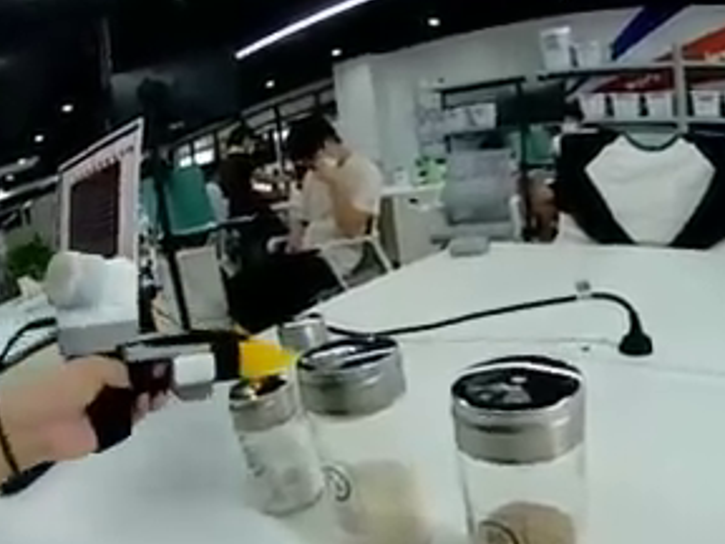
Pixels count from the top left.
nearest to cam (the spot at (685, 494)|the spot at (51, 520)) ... the spot at (685, 494)
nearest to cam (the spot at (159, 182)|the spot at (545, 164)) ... the spot at (159, 182)
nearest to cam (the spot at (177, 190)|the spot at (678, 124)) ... the spot at (177, 190)
